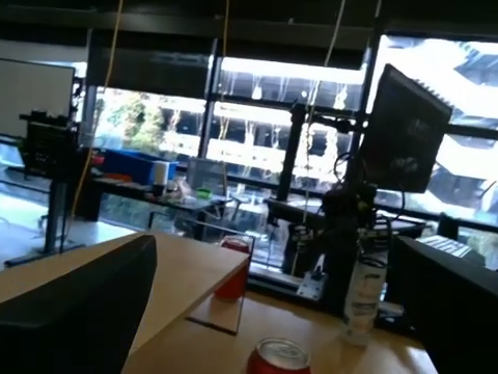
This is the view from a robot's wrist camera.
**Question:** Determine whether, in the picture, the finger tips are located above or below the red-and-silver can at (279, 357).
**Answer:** above

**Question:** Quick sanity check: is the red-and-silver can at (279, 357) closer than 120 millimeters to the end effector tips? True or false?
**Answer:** false

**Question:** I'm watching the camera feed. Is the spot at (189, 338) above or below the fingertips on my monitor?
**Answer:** below

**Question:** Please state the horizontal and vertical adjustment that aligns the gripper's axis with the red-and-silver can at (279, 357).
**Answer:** 29 millimeters right; 215 millimeters down

